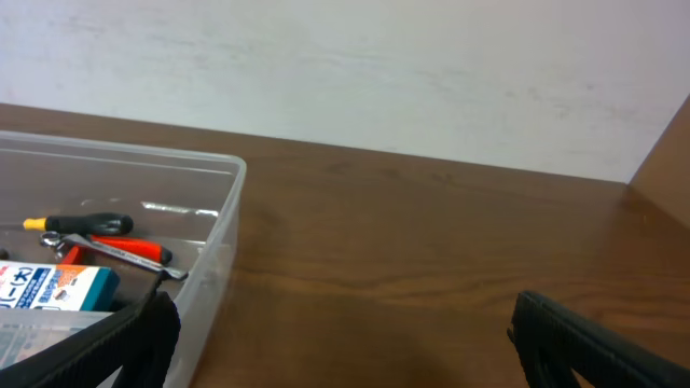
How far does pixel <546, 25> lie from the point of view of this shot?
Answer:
20.1 in.
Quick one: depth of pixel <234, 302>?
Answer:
11.9 in.
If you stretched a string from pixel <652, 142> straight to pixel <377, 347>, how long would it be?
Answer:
25.3 in.
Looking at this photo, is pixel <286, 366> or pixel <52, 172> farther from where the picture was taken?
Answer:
Pixel <52, 172>.
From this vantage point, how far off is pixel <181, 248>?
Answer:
13.7 in.
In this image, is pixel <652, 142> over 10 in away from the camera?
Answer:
Yep.
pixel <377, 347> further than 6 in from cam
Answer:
Yep.
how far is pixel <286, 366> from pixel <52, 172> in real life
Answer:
10.8 in.
